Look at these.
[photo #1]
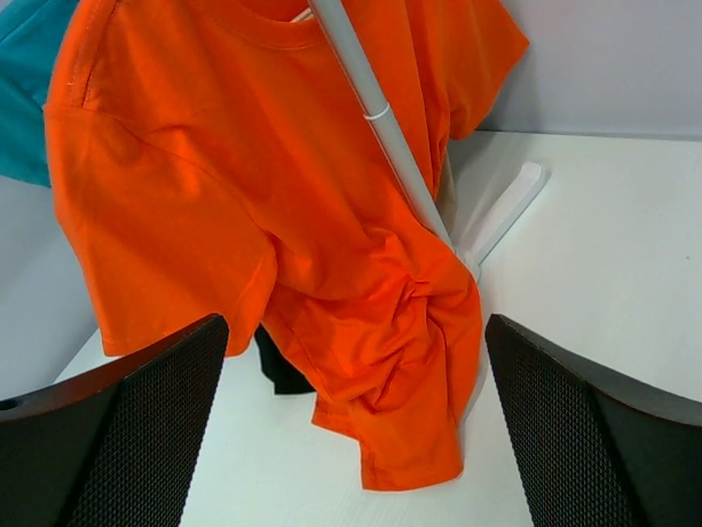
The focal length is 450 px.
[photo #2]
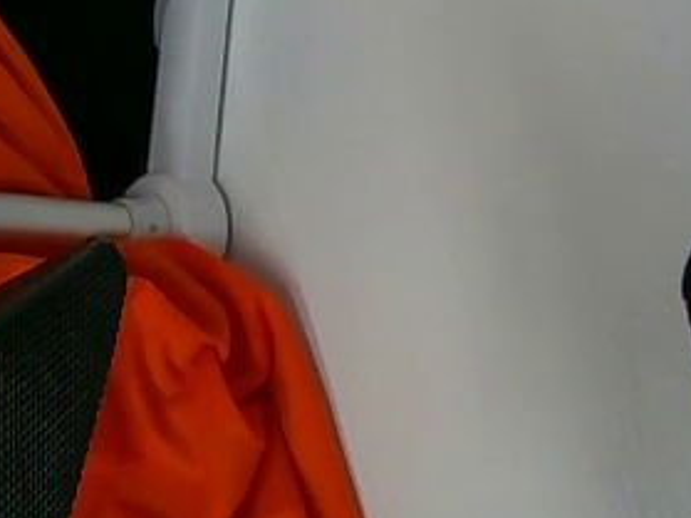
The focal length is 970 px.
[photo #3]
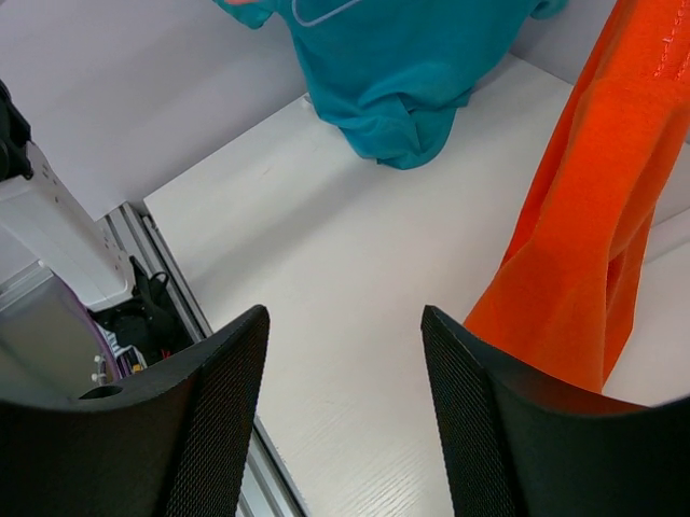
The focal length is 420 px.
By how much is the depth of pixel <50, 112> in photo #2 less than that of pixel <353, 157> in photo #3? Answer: 28.7 centimeters
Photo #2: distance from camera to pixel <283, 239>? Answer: 46.3 centimeters
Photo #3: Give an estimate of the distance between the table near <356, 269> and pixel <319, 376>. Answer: 16.0 centimeters
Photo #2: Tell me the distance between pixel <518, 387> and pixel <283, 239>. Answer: 13.9 centimeters
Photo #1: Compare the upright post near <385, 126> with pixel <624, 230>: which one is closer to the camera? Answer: the upright post near <385, 126>
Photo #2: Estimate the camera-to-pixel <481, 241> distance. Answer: 39.6 centimeters
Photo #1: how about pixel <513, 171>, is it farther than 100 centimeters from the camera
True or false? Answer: false
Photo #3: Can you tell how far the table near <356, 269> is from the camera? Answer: 61.0 centimeters
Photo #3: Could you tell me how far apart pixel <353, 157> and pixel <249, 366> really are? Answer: 64.1 centimeters
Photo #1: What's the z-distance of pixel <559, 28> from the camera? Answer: 53.3 centimeters
